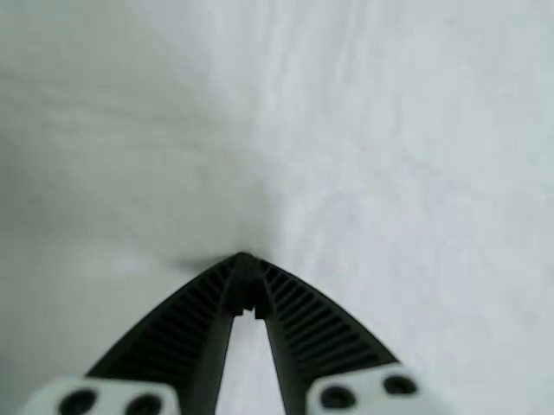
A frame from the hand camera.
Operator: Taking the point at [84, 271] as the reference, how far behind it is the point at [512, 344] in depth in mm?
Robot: 51
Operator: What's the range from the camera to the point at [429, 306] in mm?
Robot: 171
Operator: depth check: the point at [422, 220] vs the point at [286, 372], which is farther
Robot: point at [422, 220]
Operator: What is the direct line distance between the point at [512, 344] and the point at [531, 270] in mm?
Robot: 40
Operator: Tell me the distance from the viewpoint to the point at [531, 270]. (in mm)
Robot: 171
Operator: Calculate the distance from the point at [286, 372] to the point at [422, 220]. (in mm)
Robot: 94
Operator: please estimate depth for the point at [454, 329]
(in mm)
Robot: 178
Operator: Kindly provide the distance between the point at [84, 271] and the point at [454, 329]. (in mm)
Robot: 156
